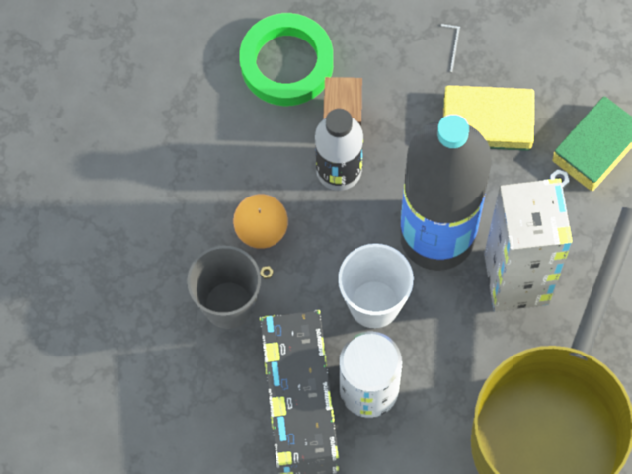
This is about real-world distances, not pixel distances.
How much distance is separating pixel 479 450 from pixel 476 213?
25.4 cm

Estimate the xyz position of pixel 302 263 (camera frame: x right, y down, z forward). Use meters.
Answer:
(-0.015, 0.030, 2.037)

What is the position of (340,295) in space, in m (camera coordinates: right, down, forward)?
(0.028, 0.067, 2.023)

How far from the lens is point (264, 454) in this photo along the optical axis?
77.20 inches

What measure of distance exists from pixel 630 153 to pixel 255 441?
0.559m

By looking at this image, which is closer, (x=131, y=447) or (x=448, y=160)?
(x=448, y=160)

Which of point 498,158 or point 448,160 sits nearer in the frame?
point 448,160

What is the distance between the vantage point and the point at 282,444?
1879 millimetres

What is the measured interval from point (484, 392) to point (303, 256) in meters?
0.281

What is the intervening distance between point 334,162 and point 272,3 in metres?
0.270

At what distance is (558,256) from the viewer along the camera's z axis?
185.3 cm

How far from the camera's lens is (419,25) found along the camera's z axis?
2139mm

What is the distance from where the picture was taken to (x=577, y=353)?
1898 mm

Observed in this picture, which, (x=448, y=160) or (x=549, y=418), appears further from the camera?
(x=549, y=418)

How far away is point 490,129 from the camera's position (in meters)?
2.060

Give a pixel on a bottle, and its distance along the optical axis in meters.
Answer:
(443, 193), 1.810 meters

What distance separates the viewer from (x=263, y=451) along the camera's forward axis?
196.2 cm

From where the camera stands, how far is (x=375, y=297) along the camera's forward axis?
201.7 centimetres
